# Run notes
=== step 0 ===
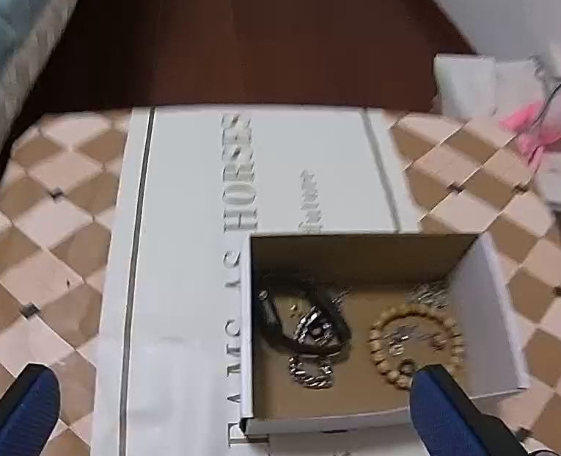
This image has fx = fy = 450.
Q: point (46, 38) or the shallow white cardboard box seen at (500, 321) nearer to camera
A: shallow white cardboard box seen at (500, 321)
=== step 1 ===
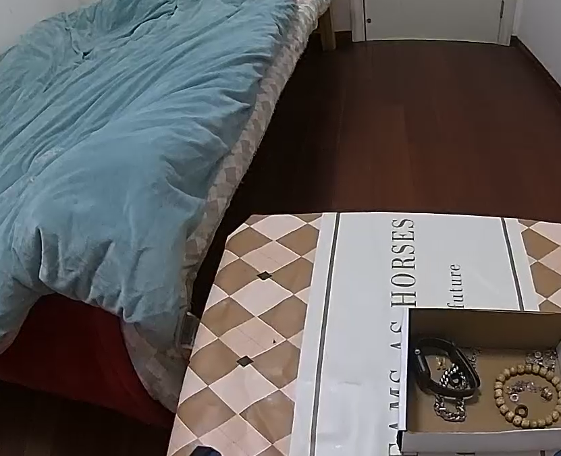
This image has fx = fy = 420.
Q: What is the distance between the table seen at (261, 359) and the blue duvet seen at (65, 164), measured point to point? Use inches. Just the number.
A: 15.2
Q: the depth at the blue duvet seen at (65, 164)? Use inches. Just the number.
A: 20.8
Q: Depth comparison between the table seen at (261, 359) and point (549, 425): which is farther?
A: table seen at (261, 359)
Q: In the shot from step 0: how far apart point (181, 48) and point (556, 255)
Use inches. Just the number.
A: 47.4
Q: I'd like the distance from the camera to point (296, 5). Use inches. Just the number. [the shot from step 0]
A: 58.5
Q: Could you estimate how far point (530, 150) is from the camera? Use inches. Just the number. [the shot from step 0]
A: 33.0
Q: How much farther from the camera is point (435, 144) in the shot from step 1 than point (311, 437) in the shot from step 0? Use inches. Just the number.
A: 44.8
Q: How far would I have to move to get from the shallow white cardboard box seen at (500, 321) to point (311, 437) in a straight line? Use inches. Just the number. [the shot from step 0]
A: 6.1
